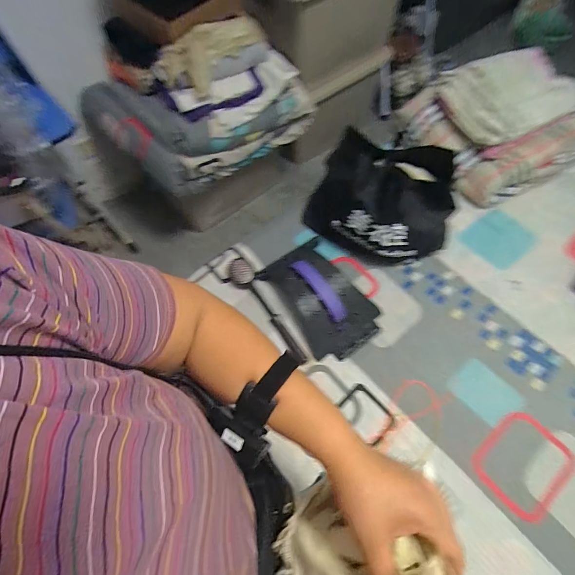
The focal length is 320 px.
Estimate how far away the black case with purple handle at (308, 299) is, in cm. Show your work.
Edges: (287, 252), (358, 349)
Physical span: about 32.9 cm
Apparent span = sqrt((358 - 287)^2 + (349 - 252)^2) = 120 px
Depth = focal length * physical span / apparent span = 320 * 32.9 / 120 = 87.7 cm
